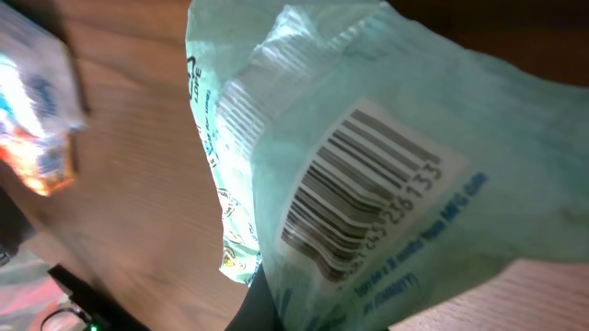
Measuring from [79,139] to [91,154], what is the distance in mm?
13

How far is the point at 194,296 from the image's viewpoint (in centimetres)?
24.5

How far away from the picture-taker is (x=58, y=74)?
15.2 centimetres

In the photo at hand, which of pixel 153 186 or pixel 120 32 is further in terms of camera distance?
pixel 153 186

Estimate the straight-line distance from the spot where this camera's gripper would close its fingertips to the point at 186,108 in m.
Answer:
0.08

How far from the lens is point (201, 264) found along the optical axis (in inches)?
8.02

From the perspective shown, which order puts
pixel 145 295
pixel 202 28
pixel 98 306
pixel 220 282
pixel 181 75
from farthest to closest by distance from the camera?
pixel 98 306 → pixel 145 295 → pixel 220 282 → pixel 181 75 → pixel 202 28

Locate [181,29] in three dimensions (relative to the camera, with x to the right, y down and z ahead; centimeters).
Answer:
(-3.9, -4.7, 10.5)

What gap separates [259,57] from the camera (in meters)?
0.08

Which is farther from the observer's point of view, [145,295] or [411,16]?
[145,295]

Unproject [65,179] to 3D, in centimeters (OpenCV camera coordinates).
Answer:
(-17.7, 1.2, 23.2)

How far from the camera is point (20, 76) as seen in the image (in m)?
0.14

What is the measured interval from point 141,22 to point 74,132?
0.432 ft

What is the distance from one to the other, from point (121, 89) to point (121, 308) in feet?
1.47

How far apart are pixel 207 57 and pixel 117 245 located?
0.882 ft

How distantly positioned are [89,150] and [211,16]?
166 millimetres

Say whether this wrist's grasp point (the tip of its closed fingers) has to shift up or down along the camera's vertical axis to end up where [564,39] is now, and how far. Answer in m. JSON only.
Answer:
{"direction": "up", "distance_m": 0.059}

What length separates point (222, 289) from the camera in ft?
0.68

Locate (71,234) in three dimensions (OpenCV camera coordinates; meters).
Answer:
(-0.278, 0.089, 0.373)

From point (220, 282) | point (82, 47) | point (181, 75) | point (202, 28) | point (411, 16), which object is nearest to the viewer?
point (411, 16)

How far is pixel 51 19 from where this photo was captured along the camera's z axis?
0.14 metres

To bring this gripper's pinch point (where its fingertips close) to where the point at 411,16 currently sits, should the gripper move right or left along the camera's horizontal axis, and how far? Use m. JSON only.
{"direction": "right", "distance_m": 0.027}

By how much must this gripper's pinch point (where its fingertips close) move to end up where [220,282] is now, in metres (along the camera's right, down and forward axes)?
(-0.048, 0.046, 0.107)

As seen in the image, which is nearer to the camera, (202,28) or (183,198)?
(202,28)

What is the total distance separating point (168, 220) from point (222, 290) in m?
0.06

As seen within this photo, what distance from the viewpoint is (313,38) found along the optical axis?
75mm

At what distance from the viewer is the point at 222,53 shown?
86 mm
